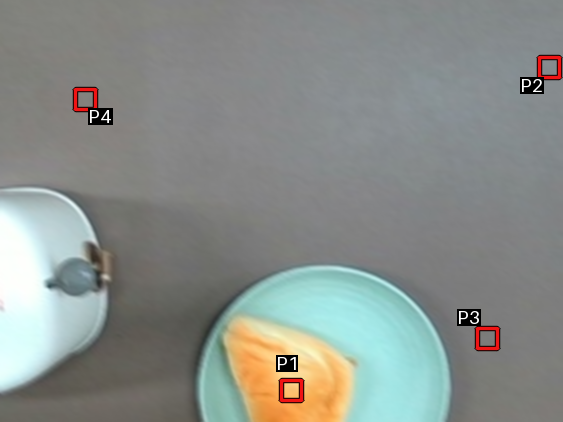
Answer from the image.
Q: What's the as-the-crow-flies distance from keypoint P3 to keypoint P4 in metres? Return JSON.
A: {"estimate_m": 0.376}
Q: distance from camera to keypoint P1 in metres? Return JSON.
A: {"estimate_m": 0.583}
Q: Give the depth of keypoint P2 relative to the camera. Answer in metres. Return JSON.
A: {"estimate_m": 0.626}
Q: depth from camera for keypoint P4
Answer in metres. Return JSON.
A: {"estimate_m": 0.629}
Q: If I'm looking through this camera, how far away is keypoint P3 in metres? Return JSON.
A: {"estimate_m": 0.632}
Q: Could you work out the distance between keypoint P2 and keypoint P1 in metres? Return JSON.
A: {"estimate_m": 0.322}
